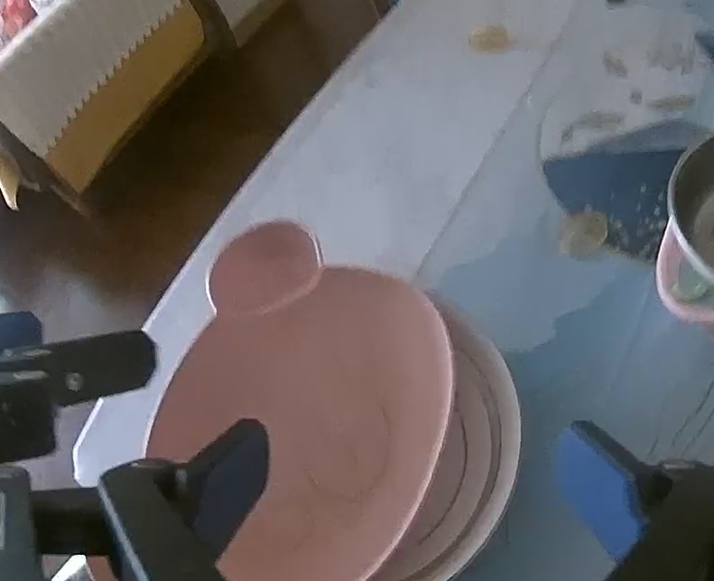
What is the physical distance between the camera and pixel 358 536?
1.049 feet

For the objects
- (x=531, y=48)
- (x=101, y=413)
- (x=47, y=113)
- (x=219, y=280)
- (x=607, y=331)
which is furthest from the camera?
(x=47, y=113)

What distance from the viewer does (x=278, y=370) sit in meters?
0.386

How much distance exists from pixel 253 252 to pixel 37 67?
1599mm

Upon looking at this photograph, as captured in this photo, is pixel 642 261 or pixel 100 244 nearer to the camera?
pixel 642 261

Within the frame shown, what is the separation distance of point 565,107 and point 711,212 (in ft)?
0.586

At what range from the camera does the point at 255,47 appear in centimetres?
229.4

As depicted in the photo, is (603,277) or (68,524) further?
(603,277)

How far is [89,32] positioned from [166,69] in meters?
0.305

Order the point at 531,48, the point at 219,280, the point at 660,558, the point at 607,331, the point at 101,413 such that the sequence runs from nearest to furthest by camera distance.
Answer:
the point at 660,558 → the point at 607,331 → the point at 219,280 → the point at 101,413 → the point at 531,48

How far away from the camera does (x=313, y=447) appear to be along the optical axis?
0.363 m

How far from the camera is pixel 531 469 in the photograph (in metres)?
0.336

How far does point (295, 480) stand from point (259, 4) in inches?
91.63

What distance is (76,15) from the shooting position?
1680 millimetres

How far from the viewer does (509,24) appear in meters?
0.568

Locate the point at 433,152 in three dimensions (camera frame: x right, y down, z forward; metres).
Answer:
(0.058, -0.105, 0.503)

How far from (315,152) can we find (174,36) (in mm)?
1658

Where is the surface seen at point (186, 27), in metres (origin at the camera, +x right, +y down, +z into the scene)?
(-0.558, -0.830, 1.987)

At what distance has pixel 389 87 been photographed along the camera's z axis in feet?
1.874

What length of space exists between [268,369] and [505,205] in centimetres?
19.3

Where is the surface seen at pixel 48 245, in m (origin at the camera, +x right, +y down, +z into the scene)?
(-1.026, -0.143, 2.061)

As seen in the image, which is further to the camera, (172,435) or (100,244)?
(100,244)

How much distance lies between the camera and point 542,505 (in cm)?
32.2
